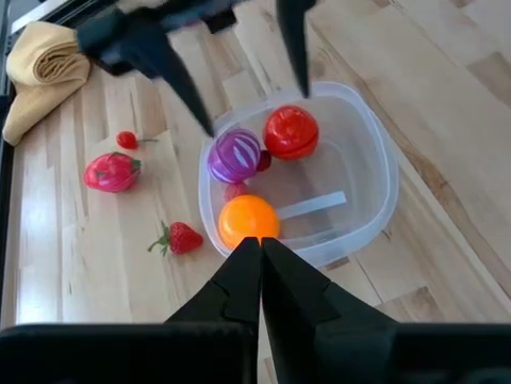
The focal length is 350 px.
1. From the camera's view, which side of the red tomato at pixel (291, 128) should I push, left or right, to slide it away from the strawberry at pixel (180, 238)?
left
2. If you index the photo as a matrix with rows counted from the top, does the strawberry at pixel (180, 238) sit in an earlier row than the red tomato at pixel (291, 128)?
no
